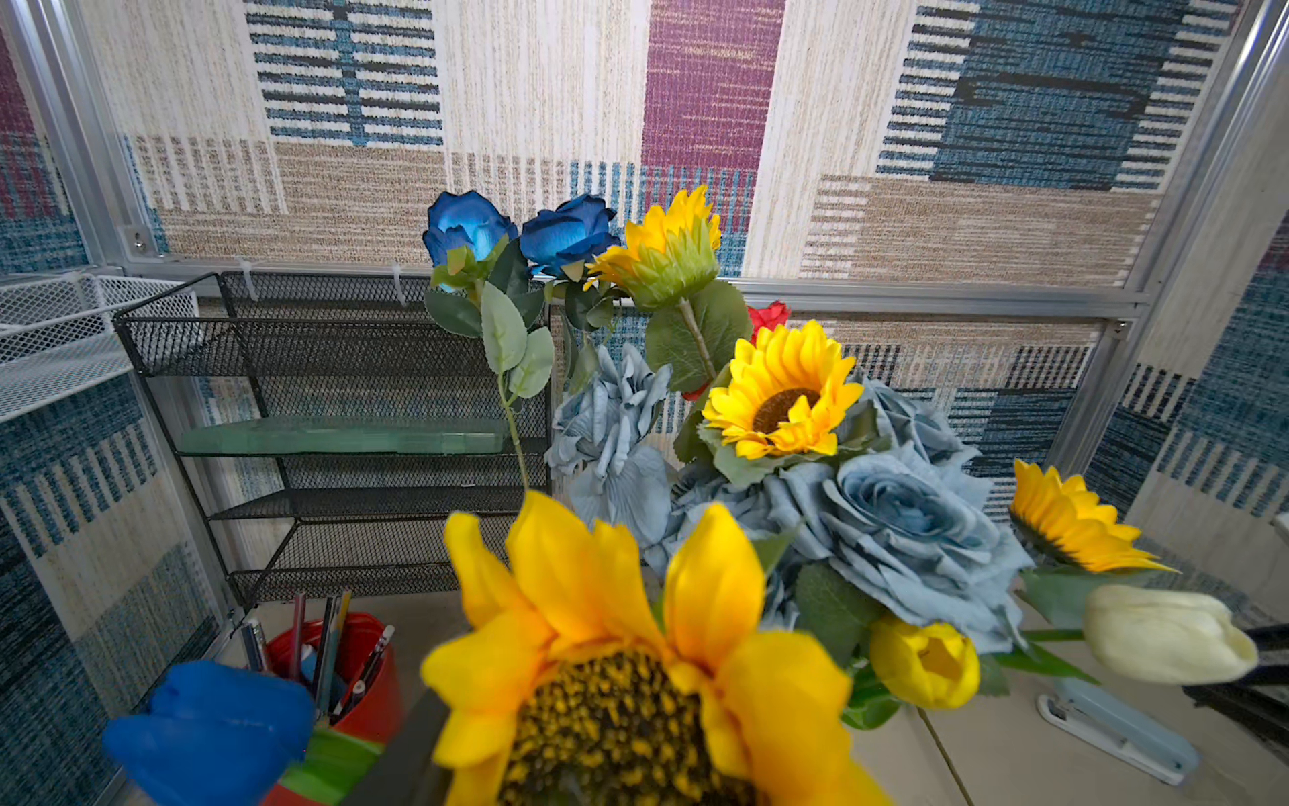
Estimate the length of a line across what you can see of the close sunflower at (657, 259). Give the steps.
Real span ~ 4.3 cm
Opposite edges: (638, 224), (679, 299)
Span in pixels = sqrt((679 - 638)**2 + (299 - 224)**2) = 85 px
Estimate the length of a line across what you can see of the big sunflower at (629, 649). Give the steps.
Real span ~ 6.0 cm
Opposite edges: (436, 649), (822, 649)
Span in pixels = 822 - 436 = 386 px
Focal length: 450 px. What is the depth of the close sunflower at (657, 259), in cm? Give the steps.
Depth = focal length * real span / span in pixels = 450 * 4.3 / 85 = 22.8 cm
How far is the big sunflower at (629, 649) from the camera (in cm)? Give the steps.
Depth = focal length * real span / span in pixels = 450 * 6.0 / 386 = 7.0 cm
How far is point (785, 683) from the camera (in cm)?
6.3
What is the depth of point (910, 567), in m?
0.16
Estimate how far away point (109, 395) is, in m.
0.45
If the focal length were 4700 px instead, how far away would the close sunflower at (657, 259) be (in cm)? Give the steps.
Depth = focal length * real span / span in pixels = 4700 * 4.3 / 85 = 237.8 cm
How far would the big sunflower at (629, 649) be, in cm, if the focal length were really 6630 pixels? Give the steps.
Depth = focal length * real span / span in pixels = 6630 * 6.0 / 386 = 103.1 cm
